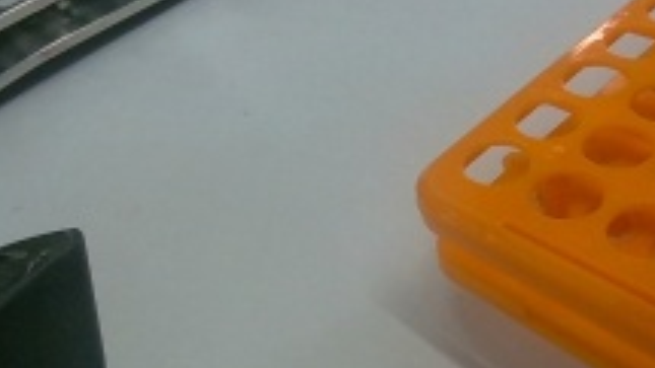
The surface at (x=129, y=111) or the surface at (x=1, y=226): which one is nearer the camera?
The surface at (x=1, y=226)
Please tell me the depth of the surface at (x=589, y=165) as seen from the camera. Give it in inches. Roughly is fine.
Approximately 7 in
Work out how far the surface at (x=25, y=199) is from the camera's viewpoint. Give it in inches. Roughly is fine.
Approximately 12 in
